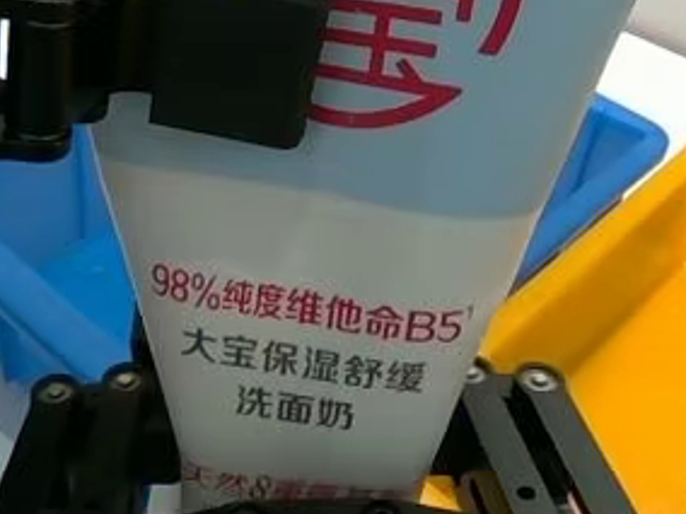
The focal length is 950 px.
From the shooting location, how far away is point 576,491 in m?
0.141

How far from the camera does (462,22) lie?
10.0 centimetres

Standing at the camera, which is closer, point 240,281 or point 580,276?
point 240,281

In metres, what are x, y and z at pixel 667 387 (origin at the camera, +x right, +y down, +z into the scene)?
(0.118, 0.047, 0.362)

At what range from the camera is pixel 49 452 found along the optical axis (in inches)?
5.50

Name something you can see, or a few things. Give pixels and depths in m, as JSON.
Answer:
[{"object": "tube", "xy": [320, 261], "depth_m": 0.120}]

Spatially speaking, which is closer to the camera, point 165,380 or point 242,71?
point 242,71

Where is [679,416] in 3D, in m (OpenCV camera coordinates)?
(0.119, 0.056, 0.352)

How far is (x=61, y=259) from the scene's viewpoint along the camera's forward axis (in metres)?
0.370

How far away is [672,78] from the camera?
0.532m

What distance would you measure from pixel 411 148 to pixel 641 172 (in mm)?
269

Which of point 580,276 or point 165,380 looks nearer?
point 165,380

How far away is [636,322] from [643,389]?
0.106ft

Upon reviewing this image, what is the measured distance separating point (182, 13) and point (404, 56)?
0.080 ft

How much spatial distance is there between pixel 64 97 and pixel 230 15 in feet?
0.064

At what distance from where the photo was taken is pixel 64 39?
0.303 ft

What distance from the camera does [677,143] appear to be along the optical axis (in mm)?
485

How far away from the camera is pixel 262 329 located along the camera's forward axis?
12.8 cm
